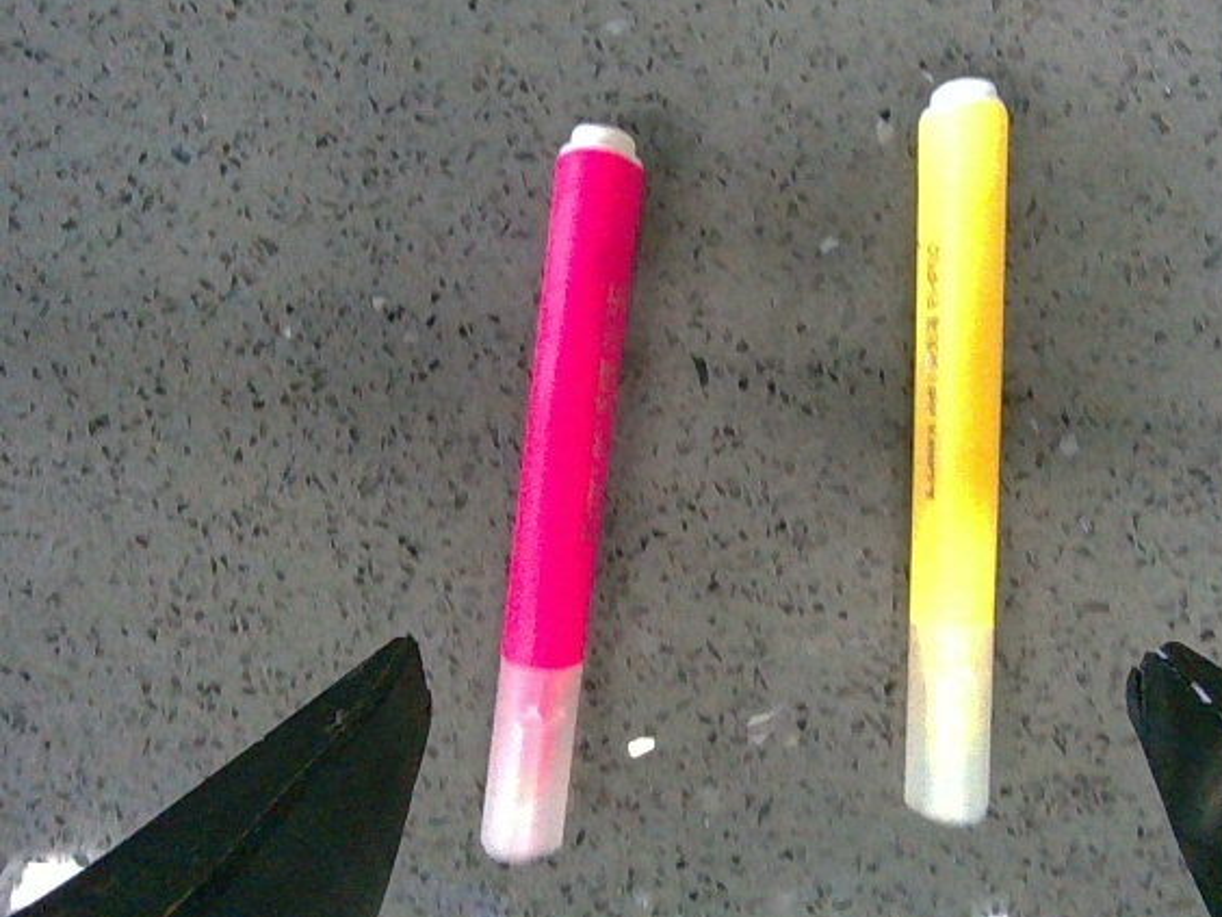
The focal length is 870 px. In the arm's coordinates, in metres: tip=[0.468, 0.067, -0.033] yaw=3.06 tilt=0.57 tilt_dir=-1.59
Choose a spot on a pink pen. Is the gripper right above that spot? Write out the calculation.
Pink pen: pixel (599, 176)
Spot straight below the gripper: (747, 608)
Offset right in the picture ~ -0.027 m
Offset up in the picture ~ 0.076 m
Picture right, in the arm's axes = (cos(yaw), sin(yaw)) = (cos(3.06), sin(3.06)) = (-0.997, 0.082)
Picture up, in the arm's axes = (-sin(yaw), cos(yaw)) = (-0.082, -0.997)
Move = offset right * picture right + offset up * picture up = -0.027 * (-0.997, 0.082) + 0.076 * (-0.082, -0.997) = (0.021, -0.078) m
Target = tip + move = (0.468, 0.067) + (0.021, -0.078) = (0.489, -0.011) m
Length of the move = sqrt(0.021**2 + (-0.078)**2) = 0.081 m
Lined up (within 0.02 m)? 0.081 >= 0.02, so no
